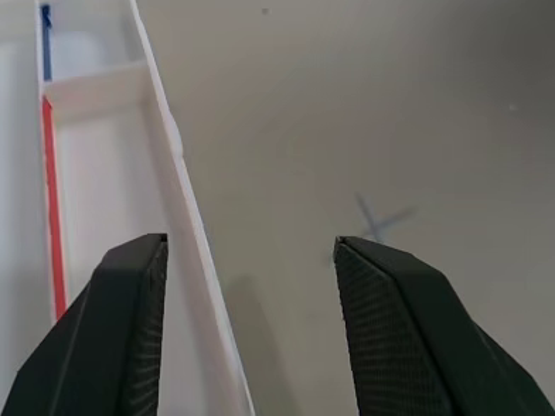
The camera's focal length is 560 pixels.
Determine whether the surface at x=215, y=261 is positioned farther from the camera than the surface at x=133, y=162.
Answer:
no
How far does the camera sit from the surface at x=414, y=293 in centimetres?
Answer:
7.7
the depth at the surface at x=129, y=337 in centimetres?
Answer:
6.7
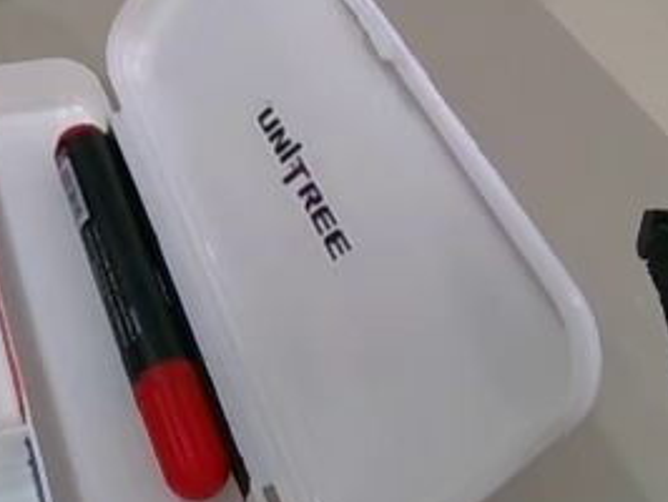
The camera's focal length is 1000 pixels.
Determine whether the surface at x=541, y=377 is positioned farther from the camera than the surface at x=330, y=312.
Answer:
no
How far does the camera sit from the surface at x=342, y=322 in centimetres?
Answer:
24.5
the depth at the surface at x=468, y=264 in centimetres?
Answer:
21.8
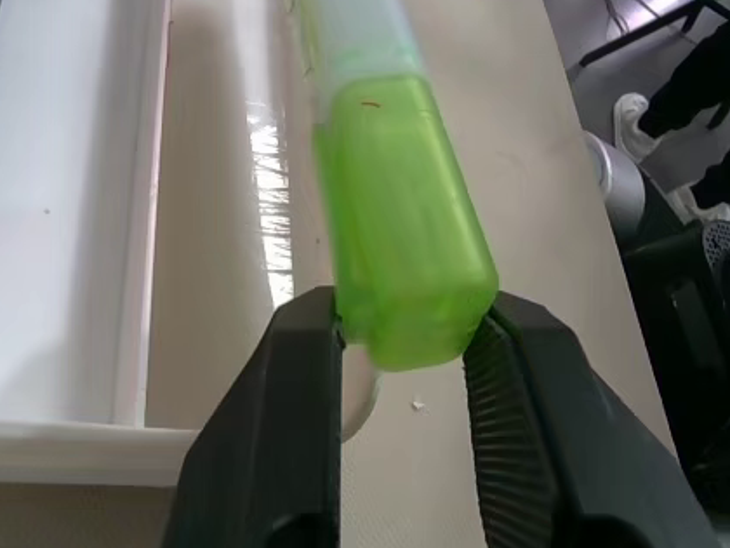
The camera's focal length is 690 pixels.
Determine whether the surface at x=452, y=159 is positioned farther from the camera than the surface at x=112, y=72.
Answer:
no
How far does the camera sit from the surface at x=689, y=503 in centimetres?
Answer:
6.3
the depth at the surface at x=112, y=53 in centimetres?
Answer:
13.9
